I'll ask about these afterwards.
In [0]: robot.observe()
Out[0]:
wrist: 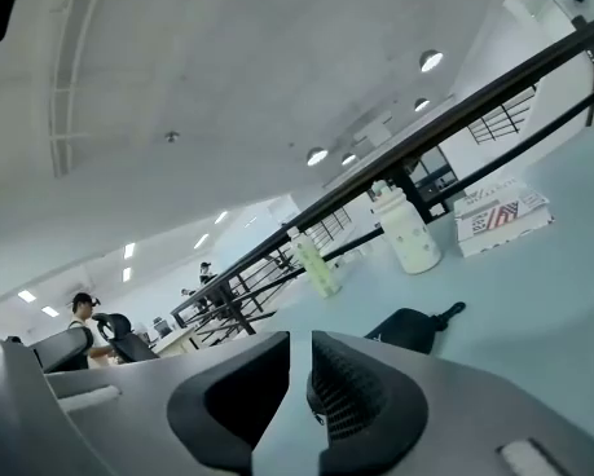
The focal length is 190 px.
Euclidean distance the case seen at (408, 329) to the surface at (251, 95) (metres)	4.03
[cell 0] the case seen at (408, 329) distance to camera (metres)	0.19
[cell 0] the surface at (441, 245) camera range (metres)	0.38
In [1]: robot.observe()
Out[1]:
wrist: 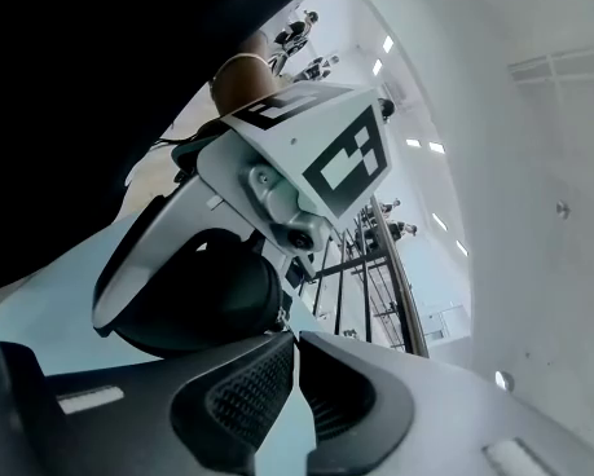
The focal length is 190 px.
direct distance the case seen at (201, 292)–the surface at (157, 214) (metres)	0.05
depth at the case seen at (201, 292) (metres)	0.11
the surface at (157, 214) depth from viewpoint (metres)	0.10
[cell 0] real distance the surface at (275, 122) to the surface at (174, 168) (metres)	2.44
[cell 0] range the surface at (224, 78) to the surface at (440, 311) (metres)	3.62
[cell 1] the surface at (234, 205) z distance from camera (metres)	0.12
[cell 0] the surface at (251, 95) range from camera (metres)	3.02
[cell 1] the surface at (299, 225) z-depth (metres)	0.13
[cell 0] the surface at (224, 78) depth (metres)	2.41
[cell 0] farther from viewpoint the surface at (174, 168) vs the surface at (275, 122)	surface at (275, 122)
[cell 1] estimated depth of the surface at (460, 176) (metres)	2.30
